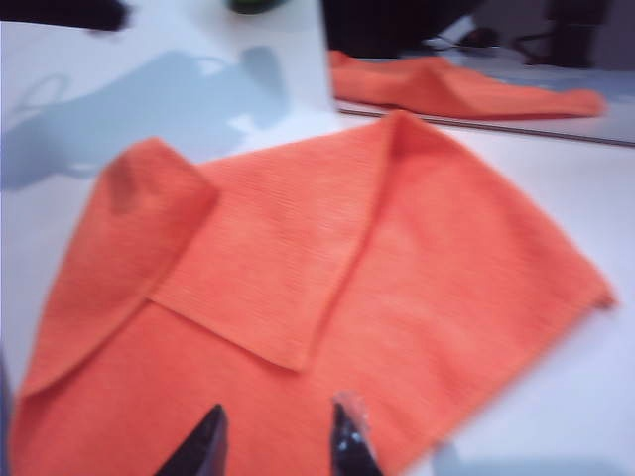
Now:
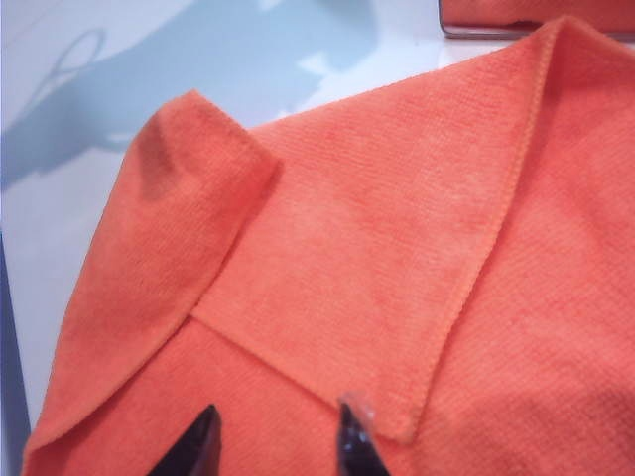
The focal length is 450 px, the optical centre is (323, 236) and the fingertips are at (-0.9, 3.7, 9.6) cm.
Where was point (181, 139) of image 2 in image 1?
[144, 169]
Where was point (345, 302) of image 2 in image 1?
[264, 287]
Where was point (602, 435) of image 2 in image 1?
[417, 361]
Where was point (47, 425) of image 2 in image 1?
[33, 381]
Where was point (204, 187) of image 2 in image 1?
[163, 205]
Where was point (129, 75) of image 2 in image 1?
[90, 116]
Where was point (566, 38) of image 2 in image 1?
[403, 122]
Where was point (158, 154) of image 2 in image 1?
[126, 179]
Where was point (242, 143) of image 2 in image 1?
[191, 174]
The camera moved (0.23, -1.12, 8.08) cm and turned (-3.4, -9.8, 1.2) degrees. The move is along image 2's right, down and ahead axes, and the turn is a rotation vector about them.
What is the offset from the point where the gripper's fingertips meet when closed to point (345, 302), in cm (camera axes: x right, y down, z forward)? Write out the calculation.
Match in image 1: (264, 287)
Lens distortion: small
Without the rotation = (264, 287) rotated by (3.4, 9.8, -1.2) degrees = (342, 260)
Parallax in y = 260 - 302 = -42 px
Pixels from centre = 260 - 236 = 24 px
Depth = (focal length · move down - pixels from centre · move ahead) / parallax = (450 · (-1.12) - 24 · 8.08) / (-42) = (-504 - 193.92) / (-42) = -697.92 / (-42) = 16.6 cm
Right of the camera = (x - centre x) · depth / focal length = (345 - 323) · 16.6 / 450 = 0.8 cm
Down from the camera = (y - centre y) · depth / focal length = (302 - 236) · 16.6 / 450 = 2.4 cm
Offset = (right, down, depth) - fingertips = (0.8, 2.4, 16.6) - (-0.9, 3.7, 9.6) = (1.7, -1.3, 7.0) cm
Between the fingers? no
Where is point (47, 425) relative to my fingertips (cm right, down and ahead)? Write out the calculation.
Match in image 1: (33, 381)
Lens distortion: small
Without the rotation = (33, 381) rotated by (3.4, 9.8, -1.2) degrees = (138, 346)
Parallax in x = 138 - 47 = 91 px
Pixels from centre = 138 - 323 = -185 px
Depth = (focal length · move right - pixels from centre · move ahead) / parallax = (450 · 0.23 - (-185) · 8.08) / 91 = (103.5 - (-1494.8)) / 91 = 1598.3 / 91 = 17.6 cm
Right of the camera = (x - centre x) · depth / focal length = (47 - 323) · 17.6 / 450 = -10.8 cm
Down from the camera = (y - centre y) · depth / focal length = (425 - 236) · 17.6 / 450 = 7.4 cm
Offset = (right, down, depth) - fingertips = (-10.8, 7.4, 17.6) - (-0.9, 3.7, 9.6) = (-9.9, 3.7, 8.0) cm
Between the fingers? no
